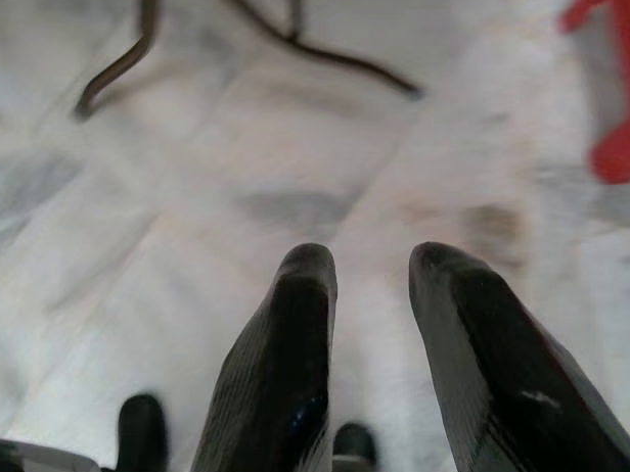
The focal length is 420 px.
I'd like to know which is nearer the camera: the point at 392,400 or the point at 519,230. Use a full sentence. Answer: Depth-wise, of the point at 392,400 and the point at 519,230, the nearer is the point at 392,400.
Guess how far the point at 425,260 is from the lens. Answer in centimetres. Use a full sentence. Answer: The depth of the point at 425,260 is 9.1 centimetres.
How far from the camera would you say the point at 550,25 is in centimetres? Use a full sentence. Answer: The point at 550,25 lies at roughly 77.0 centimetres from the camera.
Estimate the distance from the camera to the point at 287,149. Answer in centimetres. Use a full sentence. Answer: Looking through the camera, the point at 287,149 is about 76.0 centimetres away.
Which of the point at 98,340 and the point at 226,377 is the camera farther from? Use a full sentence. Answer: Of the point at 98,340 and the point at 226,377, the one sitting further away is the point at 98,340.
